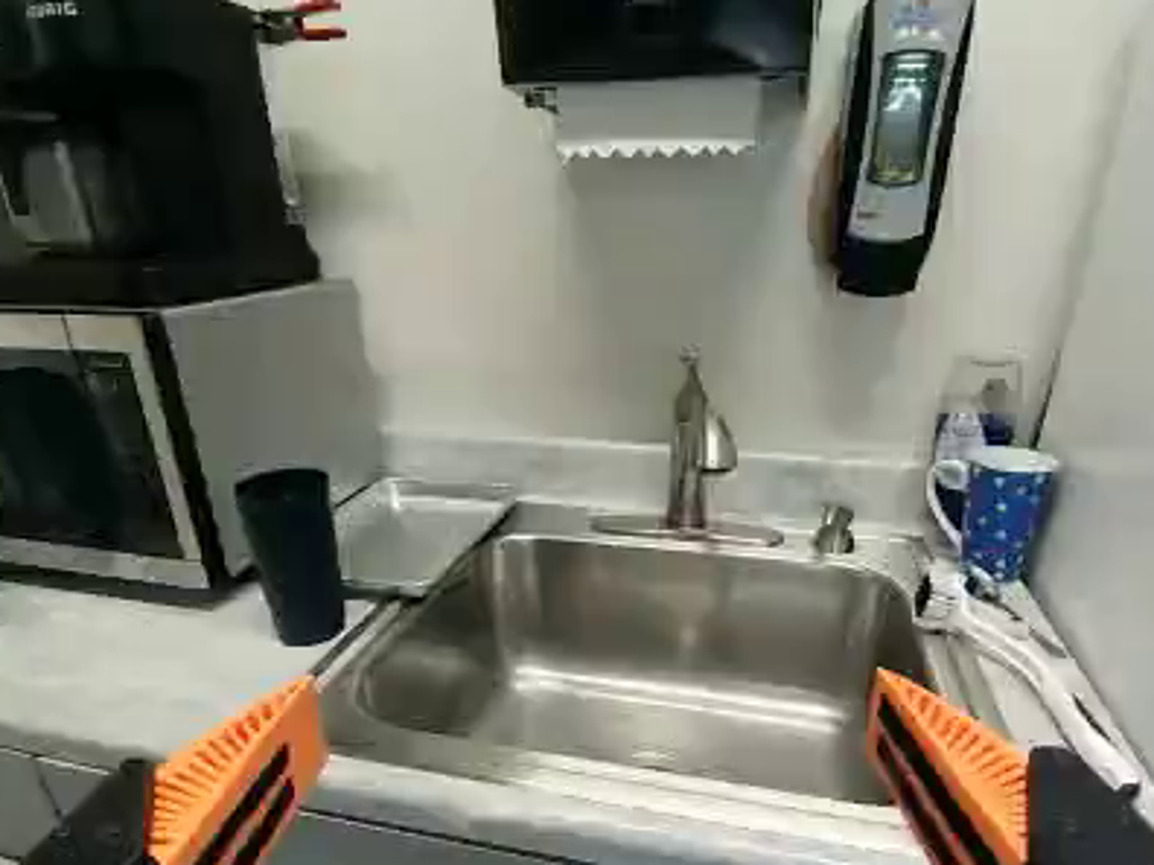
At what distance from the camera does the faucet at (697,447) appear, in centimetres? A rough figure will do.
88 centimetres
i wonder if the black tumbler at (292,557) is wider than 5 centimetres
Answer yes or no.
yes
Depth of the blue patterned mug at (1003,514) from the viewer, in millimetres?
775 millimetres
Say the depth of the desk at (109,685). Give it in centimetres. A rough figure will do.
66 centimetres
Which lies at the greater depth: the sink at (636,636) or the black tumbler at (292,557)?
the sink
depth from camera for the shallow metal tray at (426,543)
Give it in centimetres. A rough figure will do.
93 centimetres
